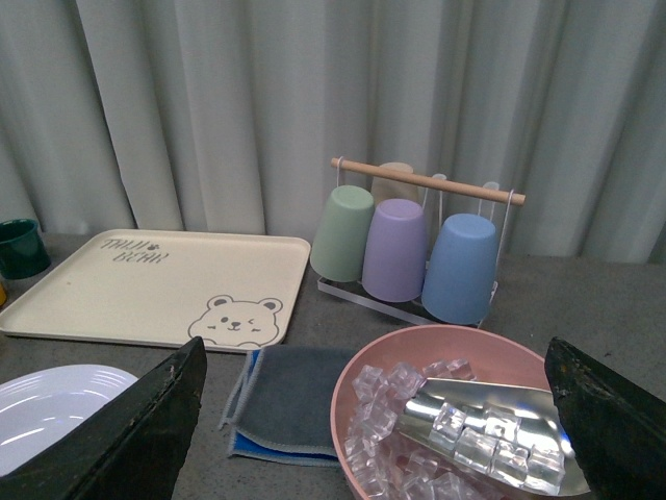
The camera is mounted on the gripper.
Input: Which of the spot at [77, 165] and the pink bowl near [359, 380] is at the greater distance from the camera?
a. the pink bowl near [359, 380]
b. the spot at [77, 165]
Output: b
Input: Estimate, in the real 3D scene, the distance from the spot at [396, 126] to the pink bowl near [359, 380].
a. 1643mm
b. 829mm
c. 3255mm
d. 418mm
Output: d
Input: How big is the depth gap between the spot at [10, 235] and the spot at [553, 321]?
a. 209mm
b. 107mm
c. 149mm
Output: b
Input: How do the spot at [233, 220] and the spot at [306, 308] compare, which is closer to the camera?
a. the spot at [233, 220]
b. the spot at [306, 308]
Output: b
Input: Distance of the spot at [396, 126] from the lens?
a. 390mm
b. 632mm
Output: b
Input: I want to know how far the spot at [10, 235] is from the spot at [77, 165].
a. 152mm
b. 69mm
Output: a
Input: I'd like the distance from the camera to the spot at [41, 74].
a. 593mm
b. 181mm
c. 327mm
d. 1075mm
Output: a
